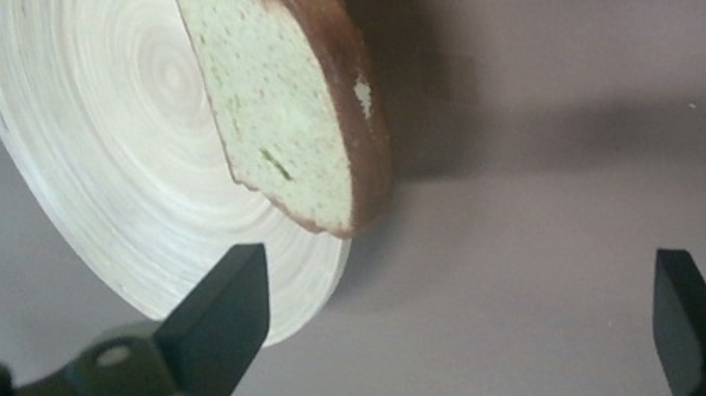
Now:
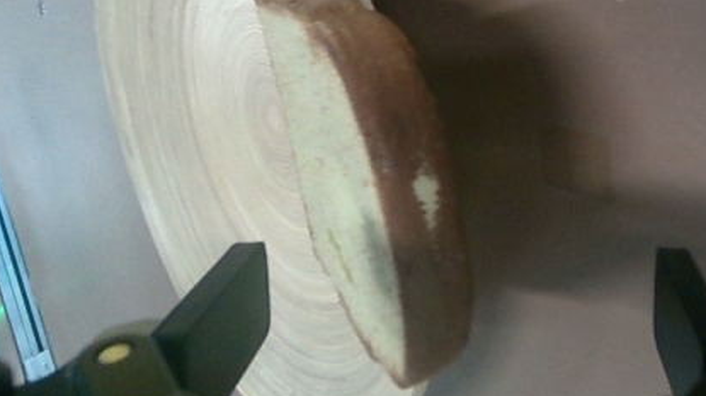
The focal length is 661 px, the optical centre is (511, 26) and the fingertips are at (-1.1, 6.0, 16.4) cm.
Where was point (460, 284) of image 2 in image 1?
[386, 155]
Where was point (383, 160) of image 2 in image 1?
[333, 74]
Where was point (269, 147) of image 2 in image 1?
[168, 102]
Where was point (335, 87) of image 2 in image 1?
[288, 29]
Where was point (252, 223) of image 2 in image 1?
[152, 174]
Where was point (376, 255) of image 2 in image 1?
[325, 145]
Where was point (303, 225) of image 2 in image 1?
[215, 162]
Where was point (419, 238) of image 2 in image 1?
[360, 125]
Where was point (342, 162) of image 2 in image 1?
[290, 84]
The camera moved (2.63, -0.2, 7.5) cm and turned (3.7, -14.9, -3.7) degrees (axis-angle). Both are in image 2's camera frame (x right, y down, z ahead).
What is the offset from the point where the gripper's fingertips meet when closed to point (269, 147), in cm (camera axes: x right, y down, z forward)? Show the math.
Same point in image 1: (168, 102)
Lens distortion: small
With the camera's turn undone = (168, 102) rotated by (-3.7, 14.9, 3.7) degrees = (357, 122)
Shift in x = 357 - 269 = 88 px
Pixels from centre = 357 - 511 = -154 px
Depth = (focal length * move right - pixels from centre * move ahead) / shift = (661 * 2.63 - (-154) * 7.5) / 88 = (1738.43 - (-1155)) / 88 = 2893.43 / 88 = 32.9 cm
Right of the camera = (x - centre x) * depth / focal length = (269 - 511) * 32.9 / 661 = -12.0 cm
Down from the camera = (y - centre y) * depth / focal length = (147 - 26) * 32.9 / 661 = 6.0 cm
From the fingertips = (right, down, depth) - fingertips = (-12.0, 6.0, 32.9) - (-1.1, 6.0, 16.4) = (-10.9, 0.0, 16.5) cm
Would closing now pinch that exact spot? no
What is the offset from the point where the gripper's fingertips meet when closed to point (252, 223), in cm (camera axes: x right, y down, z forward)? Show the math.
Same point in image 1: (152, 174)
Lens distortion: small
With the camera's turn undone = (152, 174) rotated by (-3.7, 14.9, 3.7) degrees = (338, 186)
Shift in x = 338 - 252 = 86 px
Pixels from centre = 338 - 511 = -173 px
Depth = (focal length * move right - pixels from centre * move ahead) / shift = (661 * 2.63 - (-173) * 7.5) / 86 = (1738.43 - (-1297.5)) / 86 = 3035.93 / 86 = 35.3 cm
Right of the camera = (x - centre x) * depth / focal length = (252 - 511) * 35.3 / 661 = -13.8 cm
Down from the camera = (y - centre y) * depth / focal length = (223 - 26) * 35.3 / 661 = 10.5 cm
From the fingertips = (right, down, depth) - fingertips = (-13.8, 10.5, 35.3) - (-1.1, 6.0, 16.4) = (-12.7, 4.5, 18.9) cm
Would closing now pinch that exact spot? no
